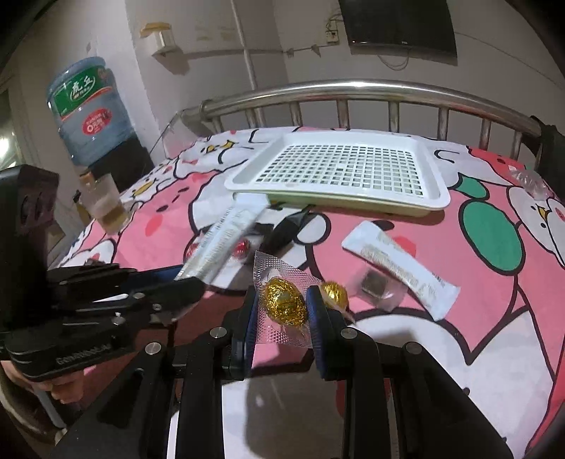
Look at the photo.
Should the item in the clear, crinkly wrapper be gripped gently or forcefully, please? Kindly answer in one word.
Gently

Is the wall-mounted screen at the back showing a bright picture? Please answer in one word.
No

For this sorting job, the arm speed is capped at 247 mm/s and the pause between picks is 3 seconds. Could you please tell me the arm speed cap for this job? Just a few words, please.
247 mm/s

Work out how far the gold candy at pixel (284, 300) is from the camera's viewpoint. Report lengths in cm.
11.1cm from the camera.

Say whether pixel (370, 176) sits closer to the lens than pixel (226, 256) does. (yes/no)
no

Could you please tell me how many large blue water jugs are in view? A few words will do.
One water jug

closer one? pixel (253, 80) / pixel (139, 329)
The closer one is pixel (139, 329).

